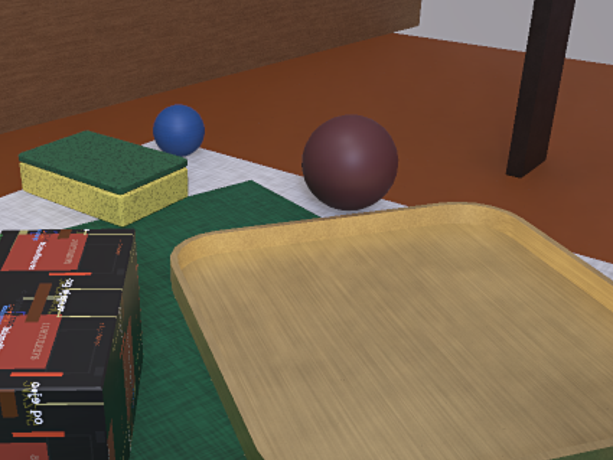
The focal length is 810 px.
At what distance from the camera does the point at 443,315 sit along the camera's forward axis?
453 millimetres

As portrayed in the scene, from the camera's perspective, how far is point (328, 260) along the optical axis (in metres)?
0.51

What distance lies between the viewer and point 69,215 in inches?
22.04

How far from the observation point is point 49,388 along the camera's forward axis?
0.857ft

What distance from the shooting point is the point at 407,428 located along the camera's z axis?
362 mm

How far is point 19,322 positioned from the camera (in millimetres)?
296

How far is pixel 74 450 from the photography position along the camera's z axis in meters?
0.27

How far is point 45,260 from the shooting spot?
342 millimetres

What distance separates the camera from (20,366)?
271 millimetres
